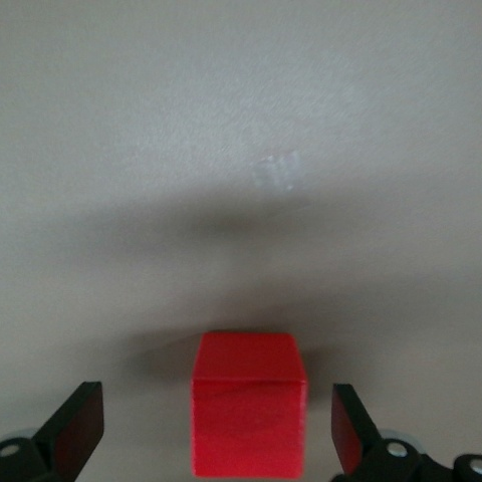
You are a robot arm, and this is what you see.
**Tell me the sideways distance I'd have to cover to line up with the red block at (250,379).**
Relative to the jaws, the side-to-side position of the red block at (250,379) is 0.013 meters right.

